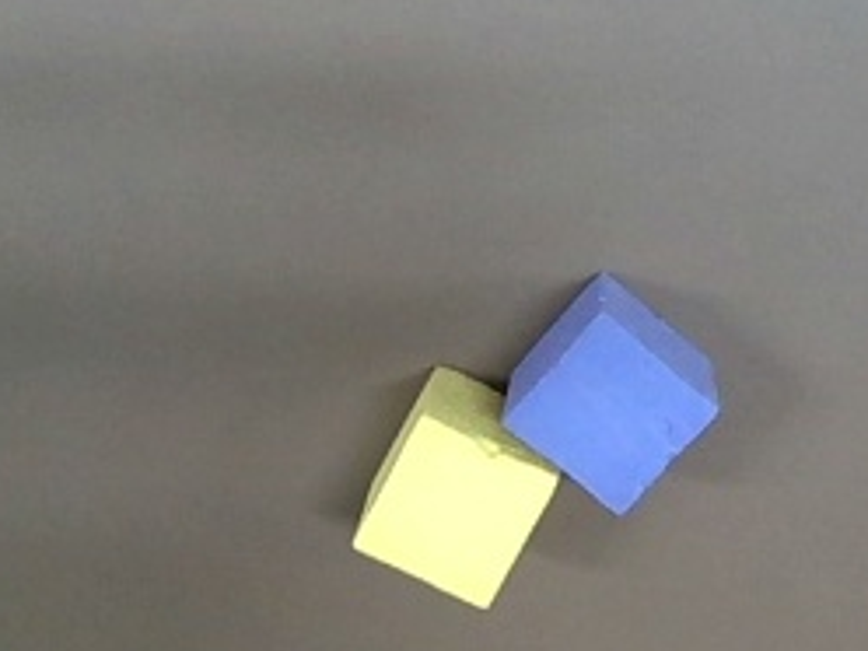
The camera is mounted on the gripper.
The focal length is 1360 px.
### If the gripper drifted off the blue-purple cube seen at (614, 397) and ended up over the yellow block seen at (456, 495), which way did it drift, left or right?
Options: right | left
left

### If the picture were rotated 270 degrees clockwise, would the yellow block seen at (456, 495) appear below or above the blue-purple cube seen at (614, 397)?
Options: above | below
below

